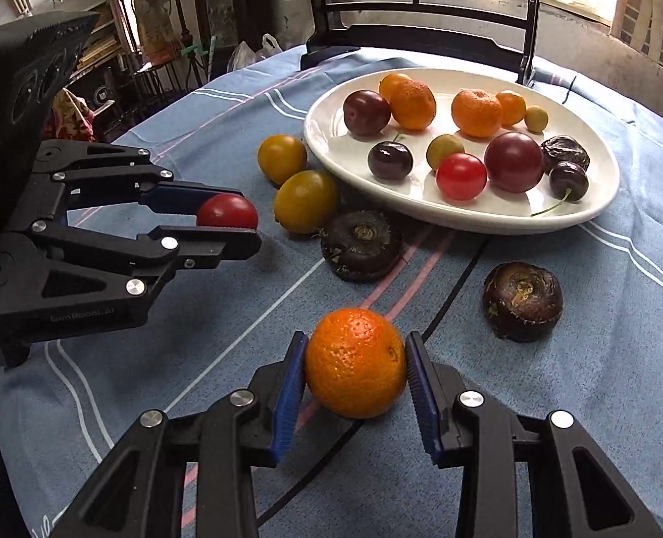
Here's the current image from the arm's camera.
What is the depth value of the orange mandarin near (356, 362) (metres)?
Around 0.101 metres.
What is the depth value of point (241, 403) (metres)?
Around 0.075 metres.
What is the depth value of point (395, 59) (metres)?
Around 0.391 metres.
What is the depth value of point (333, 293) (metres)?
Around 0.162 metres.
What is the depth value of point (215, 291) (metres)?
Around 0.173 metres.
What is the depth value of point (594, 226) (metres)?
Around 0.159 metres.
